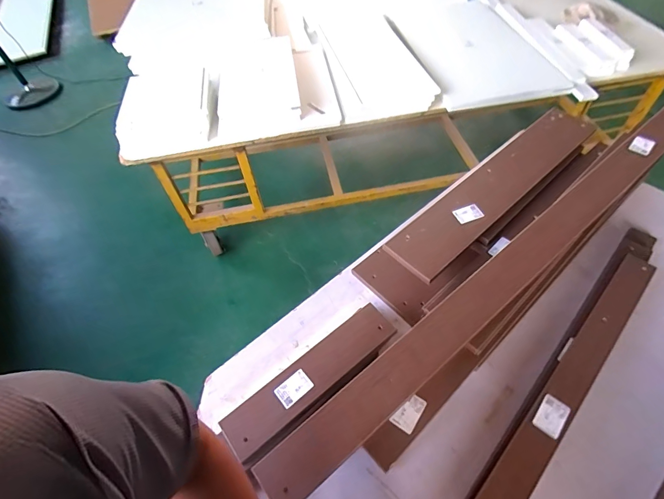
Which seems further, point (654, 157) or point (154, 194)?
point (154, 194)

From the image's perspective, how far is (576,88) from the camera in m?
1.436

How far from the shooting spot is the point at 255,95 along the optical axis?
4.732 ft

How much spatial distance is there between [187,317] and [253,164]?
916 millimetres

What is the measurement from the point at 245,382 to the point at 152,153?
3.217ft

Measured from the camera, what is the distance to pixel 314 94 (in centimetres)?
189.0

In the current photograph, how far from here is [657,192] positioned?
100.0cm

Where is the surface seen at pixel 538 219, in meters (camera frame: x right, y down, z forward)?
(0.440, -0.063, 0.788)

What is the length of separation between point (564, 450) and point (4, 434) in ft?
2.574

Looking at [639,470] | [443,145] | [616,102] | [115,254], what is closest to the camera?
[639,470]

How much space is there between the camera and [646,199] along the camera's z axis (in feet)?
3.220

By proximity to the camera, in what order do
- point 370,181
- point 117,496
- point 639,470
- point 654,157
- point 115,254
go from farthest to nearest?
point 370,181, point 115,254, point 654,157, point 639,470, point 117,496

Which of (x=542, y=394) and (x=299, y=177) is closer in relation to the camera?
(x=542, y=394)

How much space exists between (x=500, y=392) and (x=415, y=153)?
179.7 centimetres

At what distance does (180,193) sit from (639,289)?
1579 mm

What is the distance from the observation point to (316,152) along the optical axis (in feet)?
6.956

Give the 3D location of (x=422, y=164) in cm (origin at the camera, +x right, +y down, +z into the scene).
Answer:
(56.1, -52.2, 228.7)

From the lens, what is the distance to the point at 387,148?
2287mm

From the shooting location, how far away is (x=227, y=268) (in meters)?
1.855

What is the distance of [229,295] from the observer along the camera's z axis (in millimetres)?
1752

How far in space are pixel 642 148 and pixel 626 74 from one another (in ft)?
3.135

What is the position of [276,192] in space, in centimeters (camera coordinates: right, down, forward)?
(-34.6, -35.2, 228.9)

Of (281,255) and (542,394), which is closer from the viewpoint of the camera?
(542,394)
